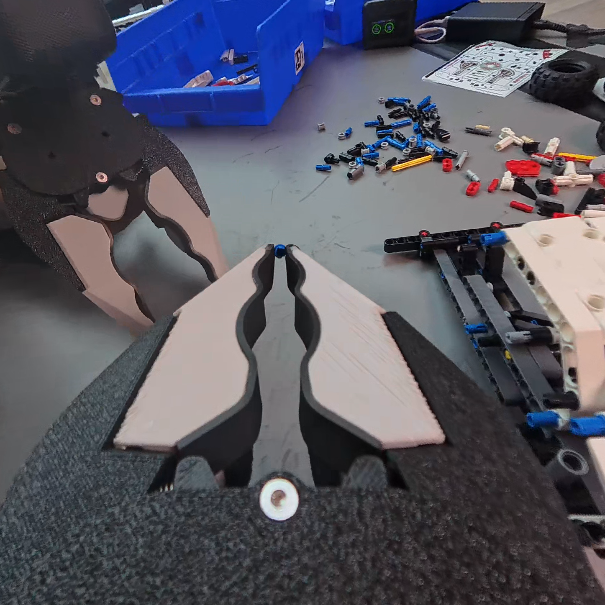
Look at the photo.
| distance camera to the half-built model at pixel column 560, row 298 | 0.121 m |
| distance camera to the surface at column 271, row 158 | 0.360 m |
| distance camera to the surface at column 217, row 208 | 0.319 m |
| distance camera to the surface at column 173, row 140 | 0.418 m |
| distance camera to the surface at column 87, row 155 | 0.177 m |
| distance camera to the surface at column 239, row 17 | 0.536 m |
